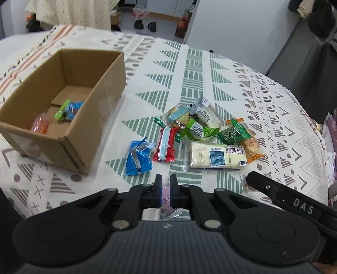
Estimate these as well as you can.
[request] Looking at the picture, what's the actual width of the white cake bar at (217, 157)?
[reply] 3.9 cm
[request] Tell me the distance between the camera and the cardboard box at (88, 139).
[reply] 17.8 cm
